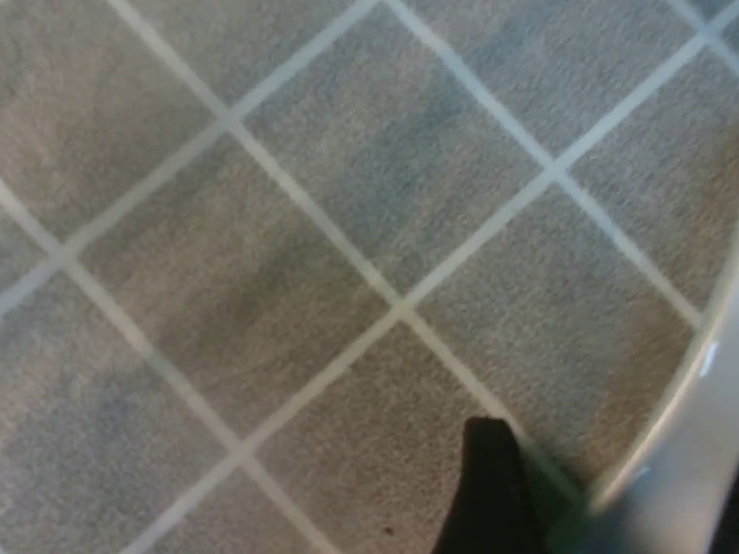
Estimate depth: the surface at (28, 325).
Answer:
Approximately 13 cm
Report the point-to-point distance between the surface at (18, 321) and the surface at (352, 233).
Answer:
Approximately 6 cm
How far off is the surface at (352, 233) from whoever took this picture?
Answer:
Approximately 13 cm
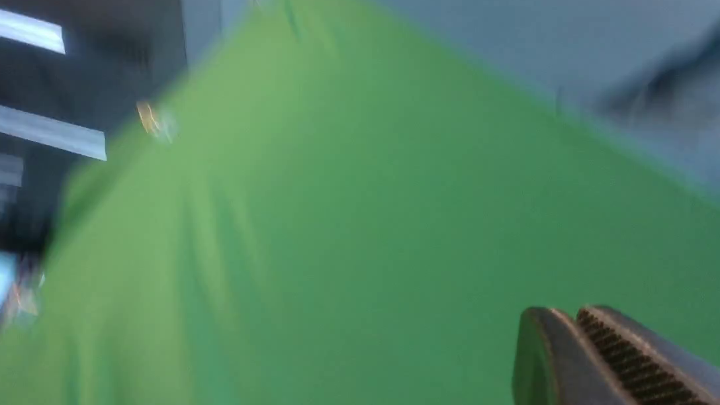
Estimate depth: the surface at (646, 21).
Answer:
Approximately 72 cm
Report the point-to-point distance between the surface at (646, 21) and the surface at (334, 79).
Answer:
Approximately 39 cm
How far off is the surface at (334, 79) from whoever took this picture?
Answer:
Approximately 61 cm
